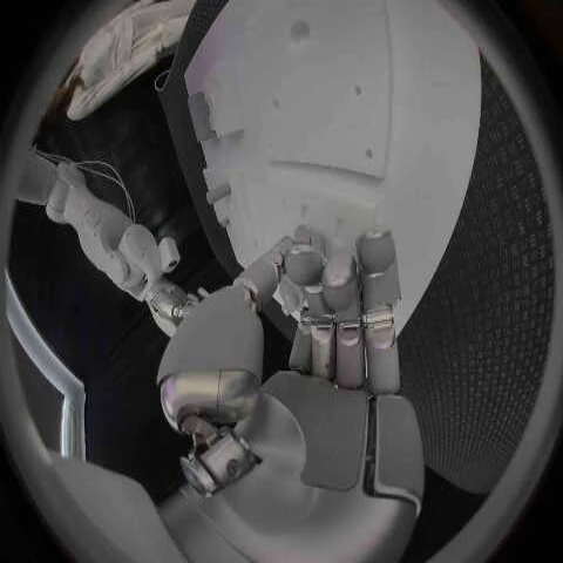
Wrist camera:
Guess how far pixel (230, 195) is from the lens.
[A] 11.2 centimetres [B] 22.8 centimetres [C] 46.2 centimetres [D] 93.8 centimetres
[B]
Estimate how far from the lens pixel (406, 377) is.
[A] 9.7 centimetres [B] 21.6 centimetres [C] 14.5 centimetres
[C]
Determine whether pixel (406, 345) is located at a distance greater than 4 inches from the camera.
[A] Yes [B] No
[A]
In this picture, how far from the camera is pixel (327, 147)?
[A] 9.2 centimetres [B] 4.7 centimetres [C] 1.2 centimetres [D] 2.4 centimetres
[A]
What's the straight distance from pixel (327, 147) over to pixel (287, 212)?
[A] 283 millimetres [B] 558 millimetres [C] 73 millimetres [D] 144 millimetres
[C]
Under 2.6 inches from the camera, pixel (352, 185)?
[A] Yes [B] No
[B]
